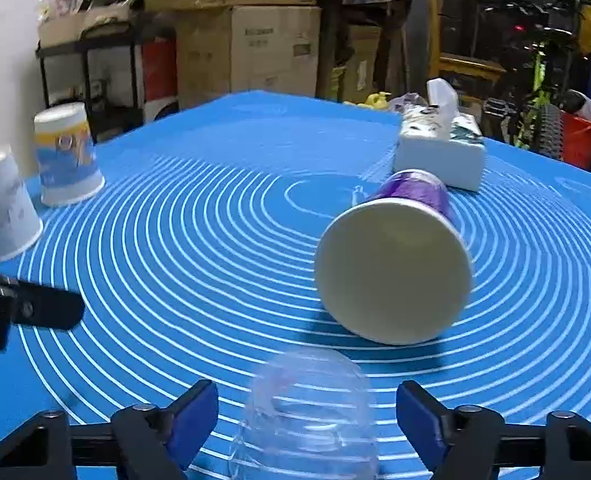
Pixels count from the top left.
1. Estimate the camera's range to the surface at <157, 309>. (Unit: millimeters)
Roughly 242 mm
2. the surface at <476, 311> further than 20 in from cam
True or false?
False
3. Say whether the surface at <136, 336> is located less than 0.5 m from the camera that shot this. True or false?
True
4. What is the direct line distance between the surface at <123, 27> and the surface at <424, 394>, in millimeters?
Roughly 1236 mm
